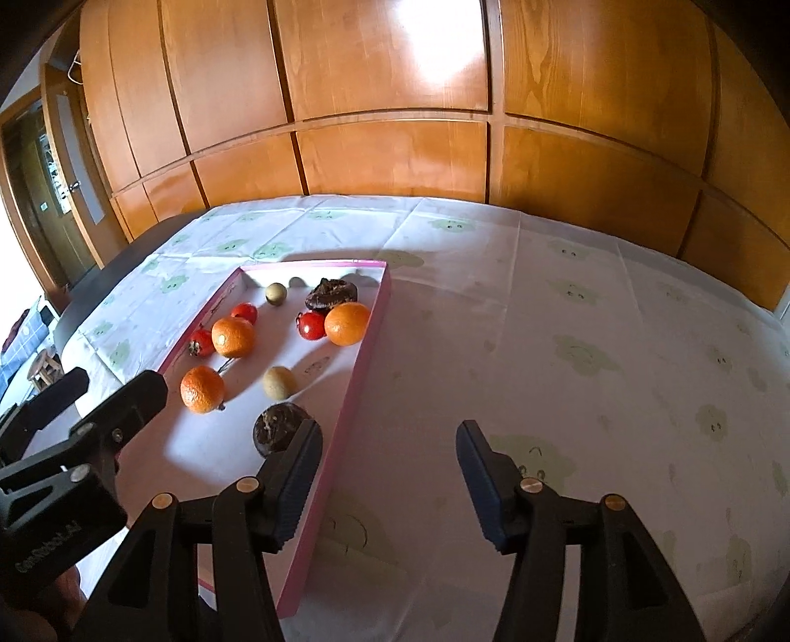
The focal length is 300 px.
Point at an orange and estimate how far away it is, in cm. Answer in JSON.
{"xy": [344, 324], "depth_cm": 23.6}
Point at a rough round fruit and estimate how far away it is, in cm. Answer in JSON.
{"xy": [201, 384], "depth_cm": 20.1}
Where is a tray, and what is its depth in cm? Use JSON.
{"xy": [185, 453], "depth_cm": 19.4}
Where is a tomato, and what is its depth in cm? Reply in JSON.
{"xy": [308, 322], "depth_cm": 25.0}
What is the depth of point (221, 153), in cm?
55.1
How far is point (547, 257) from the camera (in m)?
0.339
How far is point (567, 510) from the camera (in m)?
0.065
